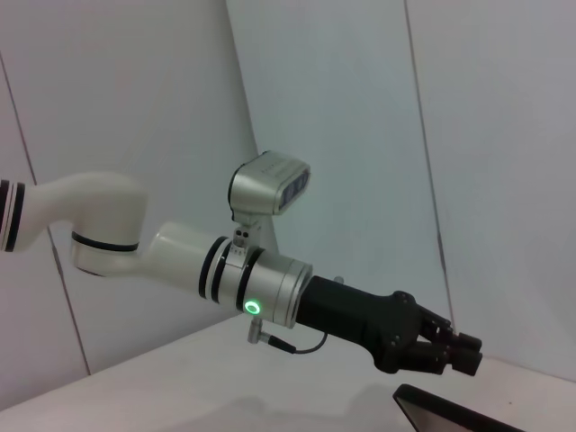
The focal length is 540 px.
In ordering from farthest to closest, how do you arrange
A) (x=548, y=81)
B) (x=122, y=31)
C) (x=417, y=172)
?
(x=122, y=31), (x=417, y=172), (x=548, y=81)

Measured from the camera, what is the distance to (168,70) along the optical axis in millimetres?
966

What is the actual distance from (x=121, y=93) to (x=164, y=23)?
145 millimetres

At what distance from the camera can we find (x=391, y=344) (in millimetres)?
439

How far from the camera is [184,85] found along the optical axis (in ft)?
3.224

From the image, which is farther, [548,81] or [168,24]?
[168,24]

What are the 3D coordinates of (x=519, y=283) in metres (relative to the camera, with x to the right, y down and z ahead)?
(0.255, 0.075, 0.623)

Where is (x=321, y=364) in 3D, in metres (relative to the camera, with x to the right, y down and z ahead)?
(0.034, 0.182, 0.673)

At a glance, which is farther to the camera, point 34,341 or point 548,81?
point 34,341

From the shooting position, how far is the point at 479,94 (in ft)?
2.004

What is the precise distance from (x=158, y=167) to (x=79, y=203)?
1.687 ft

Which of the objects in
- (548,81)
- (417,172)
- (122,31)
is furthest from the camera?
(122,31)

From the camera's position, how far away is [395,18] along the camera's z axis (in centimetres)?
68.4

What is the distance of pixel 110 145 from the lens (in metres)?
0.925

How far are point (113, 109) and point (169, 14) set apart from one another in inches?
7.65

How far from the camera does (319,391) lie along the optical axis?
0.606m

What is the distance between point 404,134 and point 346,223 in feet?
0.643

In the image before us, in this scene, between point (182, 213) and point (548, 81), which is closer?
point (548, 81)

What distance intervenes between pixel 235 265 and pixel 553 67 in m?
0.363

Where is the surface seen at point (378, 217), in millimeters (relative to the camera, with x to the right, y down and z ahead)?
(122, 0, 790)

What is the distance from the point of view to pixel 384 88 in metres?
0.725

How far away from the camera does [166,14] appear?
95.5 centimetres

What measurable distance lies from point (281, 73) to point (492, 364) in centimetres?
55.2
